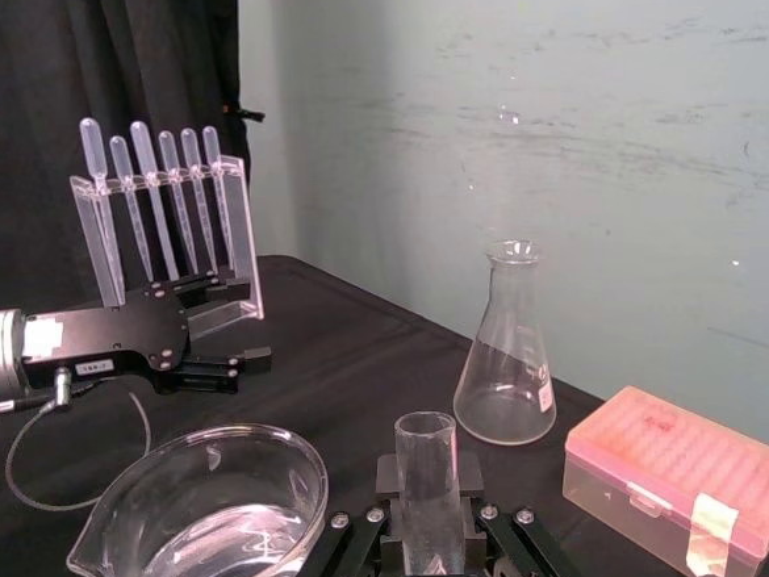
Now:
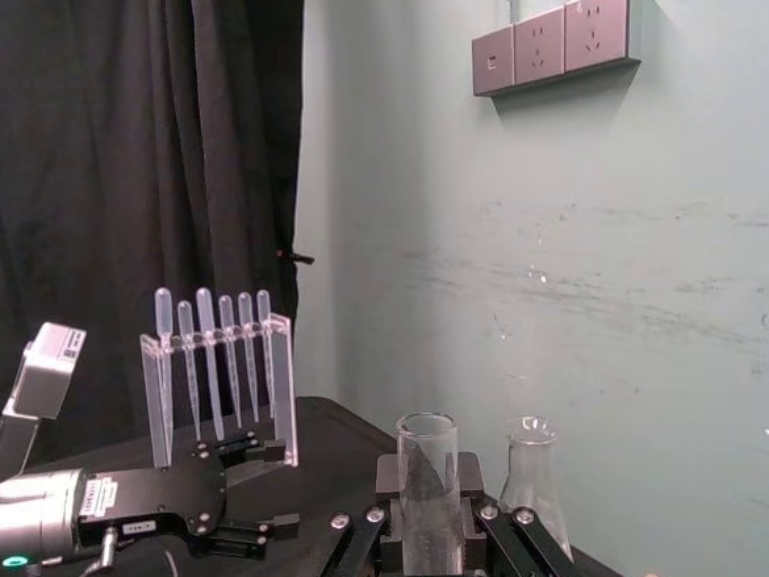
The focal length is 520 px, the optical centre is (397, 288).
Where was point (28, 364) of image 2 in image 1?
out of view
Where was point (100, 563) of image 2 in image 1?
[55, 402]
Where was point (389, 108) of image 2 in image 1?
out of view
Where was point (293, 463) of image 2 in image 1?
[258, 315]
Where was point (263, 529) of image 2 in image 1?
[233, 362]
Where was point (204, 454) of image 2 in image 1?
[159, 292]
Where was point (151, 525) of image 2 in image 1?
[108, 364]
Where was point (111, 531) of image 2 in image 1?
[62, 371]
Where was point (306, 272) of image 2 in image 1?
[257, 131]
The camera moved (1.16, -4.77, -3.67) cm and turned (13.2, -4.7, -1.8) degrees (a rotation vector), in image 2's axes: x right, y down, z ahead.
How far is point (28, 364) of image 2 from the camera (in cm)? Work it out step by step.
In image 1: out of view, so can't triangulate
Depth: about 28.3 cm
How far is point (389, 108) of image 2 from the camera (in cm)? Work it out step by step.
In image 1: out of view, so can't triangulate
Depth: about 107.6 cm
